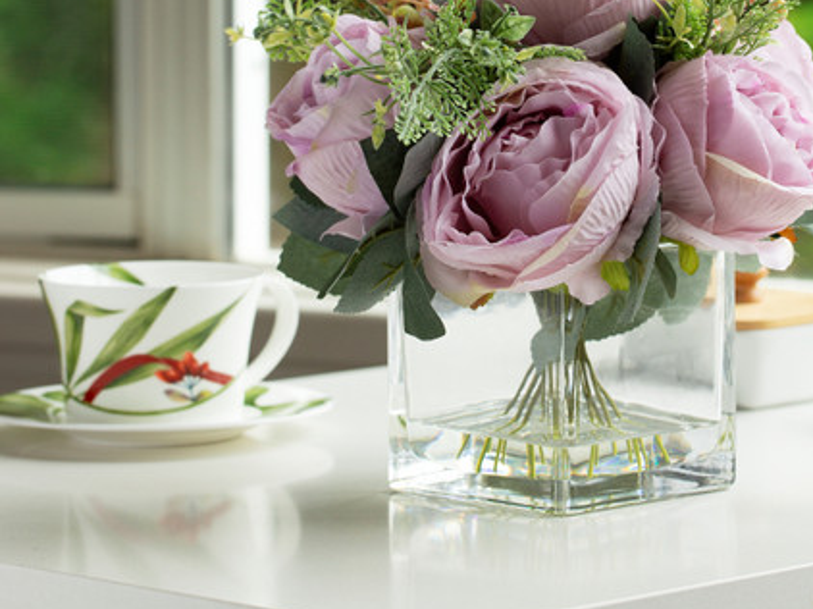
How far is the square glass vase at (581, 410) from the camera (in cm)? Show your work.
Edge pixels: (388, 421), (733, 375)
Real span ≈ 14.3 cm
Apparent span = √((733 − 388)² + (421 − 375)²) = 348 px
Focal length ≈ 4850 px
Depth = focal length × real span / apparent span = 4850 × 14.3 / 348 = 199.3 cm
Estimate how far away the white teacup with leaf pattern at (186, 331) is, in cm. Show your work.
Edge pixels: (49, 313), (299, 313)
Real span ≈ 10.8 cm
Apparent span = 299 − 49 = 250 px
Depth = focal length × real span / apparent span = 4850 × 10.8 / 250 = 209.5 cm
